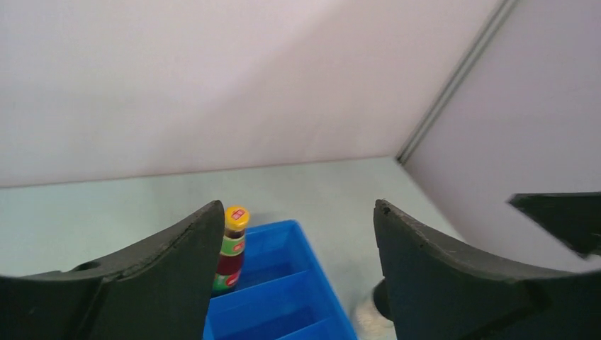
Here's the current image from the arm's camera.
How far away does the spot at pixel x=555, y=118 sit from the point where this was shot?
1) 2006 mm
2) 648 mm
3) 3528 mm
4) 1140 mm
2) 648 mm
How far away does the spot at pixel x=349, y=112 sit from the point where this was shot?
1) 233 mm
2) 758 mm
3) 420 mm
2) 758 mm
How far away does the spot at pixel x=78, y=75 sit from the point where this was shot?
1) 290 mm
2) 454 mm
2) 454 mm
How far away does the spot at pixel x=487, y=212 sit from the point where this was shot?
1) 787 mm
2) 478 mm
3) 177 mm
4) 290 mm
1) 787 mm
